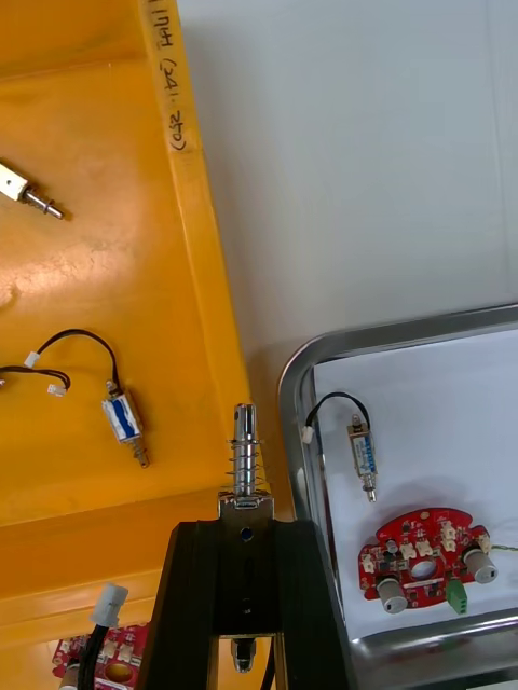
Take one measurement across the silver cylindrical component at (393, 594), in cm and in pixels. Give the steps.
Real size ≈ 1.5 cm
Edges: (381, 599), (403, 591)
Size in pixels = √((403 − 381)² + (599 − 591)²) = 23 px
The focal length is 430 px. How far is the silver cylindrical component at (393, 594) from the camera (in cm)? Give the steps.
Depth = focal length × real size / size in pixels = 430 × 1.5 / 23 = 28.0 cm
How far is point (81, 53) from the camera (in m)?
0.229
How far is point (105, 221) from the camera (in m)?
0.252
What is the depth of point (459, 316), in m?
0.241
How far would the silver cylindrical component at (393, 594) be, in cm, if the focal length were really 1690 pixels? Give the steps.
Depth = focal length × real size / size in pixels = 1690 × 1.5 / 23 = 110.2 cm
